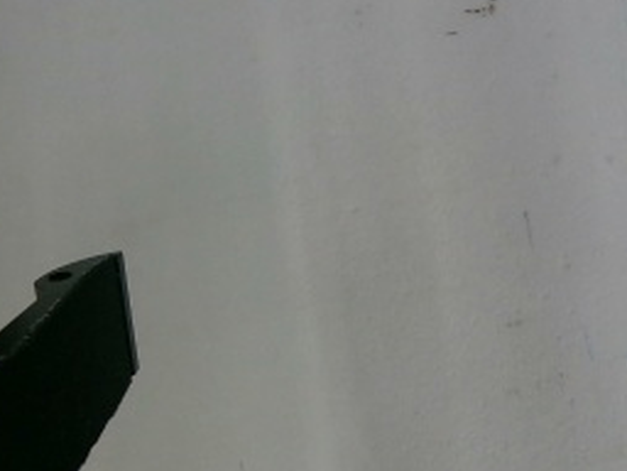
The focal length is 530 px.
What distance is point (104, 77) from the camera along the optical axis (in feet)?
0.79

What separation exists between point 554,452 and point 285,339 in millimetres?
117

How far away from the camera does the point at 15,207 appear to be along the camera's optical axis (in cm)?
23.6

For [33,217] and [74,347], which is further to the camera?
[33,217]

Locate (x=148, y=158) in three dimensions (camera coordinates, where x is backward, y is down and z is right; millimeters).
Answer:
(-234, -34, -72)

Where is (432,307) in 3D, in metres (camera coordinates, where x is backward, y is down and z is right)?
(-0.219, 0.030, 0.049)

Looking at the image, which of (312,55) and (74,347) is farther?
(312,55)

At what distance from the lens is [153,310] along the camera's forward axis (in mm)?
227

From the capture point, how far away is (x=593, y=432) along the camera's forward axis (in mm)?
209

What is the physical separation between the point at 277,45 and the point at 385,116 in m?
0.06

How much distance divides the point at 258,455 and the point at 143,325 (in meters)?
0.07

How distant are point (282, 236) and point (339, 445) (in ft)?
0.29

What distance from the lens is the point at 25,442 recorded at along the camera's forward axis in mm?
69

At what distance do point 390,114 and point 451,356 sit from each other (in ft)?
0.34

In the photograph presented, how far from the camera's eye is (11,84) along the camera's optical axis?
0.24 m

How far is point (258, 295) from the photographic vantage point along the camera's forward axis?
0.22m

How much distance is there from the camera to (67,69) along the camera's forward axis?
0.792 ft

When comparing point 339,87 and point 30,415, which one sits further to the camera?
point 339,87

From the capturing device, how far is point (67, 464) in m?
0.08

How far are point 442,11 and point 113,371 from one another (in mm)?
206

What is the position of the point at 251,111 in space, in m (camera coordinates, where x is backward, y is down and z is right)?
(-0.233, -0.054, -0.027)
